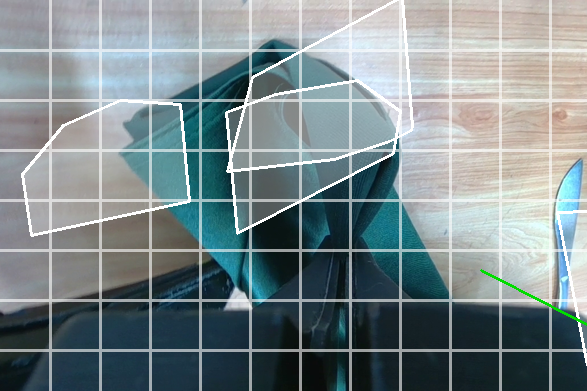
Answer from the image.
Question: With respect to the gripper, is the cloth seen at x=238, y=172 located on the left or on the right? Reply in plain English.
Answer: For the cloth seen at x=238, y=172, it's left.

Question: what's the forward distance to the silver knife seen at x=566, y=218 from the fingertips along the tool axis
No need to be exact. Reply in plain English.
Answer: About 53 mm along the axis.

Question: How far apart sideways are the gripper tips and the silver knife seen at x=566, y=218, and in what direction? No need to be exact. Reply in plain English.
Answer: Roughly 136 mm right.

